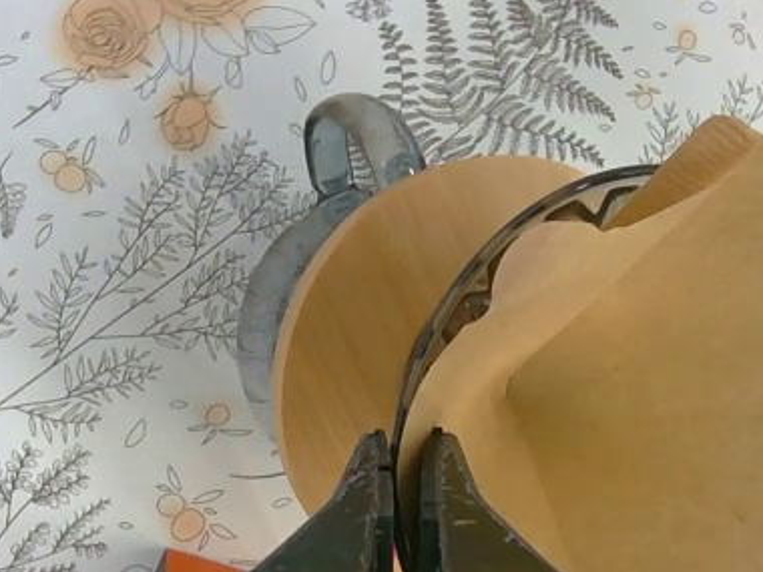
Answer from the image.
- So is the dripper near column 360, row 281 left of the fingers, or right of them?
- Left for the dripper near column 360, row 281.
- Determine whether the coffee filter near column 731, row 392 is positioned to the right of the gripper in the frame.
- Yes
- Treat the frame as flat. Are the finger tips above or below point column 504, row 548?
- In the frame, the finger tips are above point column 504, row 548.
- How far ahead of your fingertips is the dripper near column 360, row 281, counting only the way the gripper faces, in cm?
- About 4.9 cm.
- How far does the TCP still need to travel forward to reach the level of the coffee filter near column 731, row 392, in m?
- Close to 0.019 m.
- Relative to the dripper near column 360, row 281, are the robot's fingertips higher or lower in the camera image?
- The robot's fingertips are lower in the camera image.
